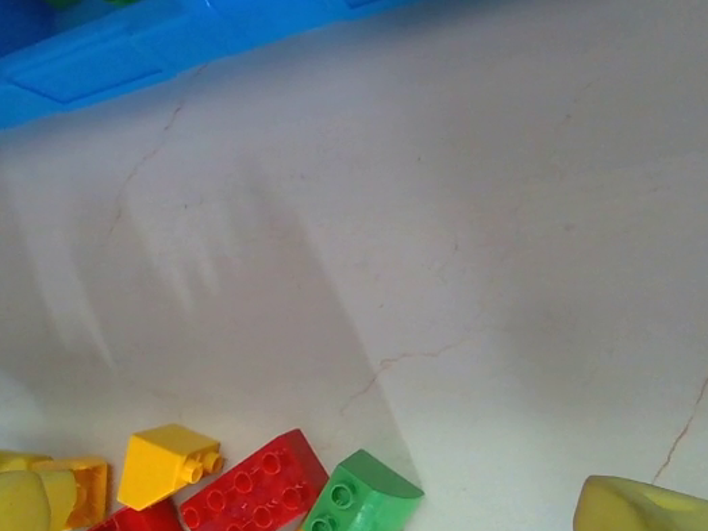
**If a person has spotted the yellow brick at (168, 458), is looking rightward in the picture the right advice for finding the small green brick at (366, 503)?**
yes

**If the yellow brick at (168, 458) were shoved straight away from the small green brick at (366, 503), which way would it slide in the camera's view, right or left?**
left

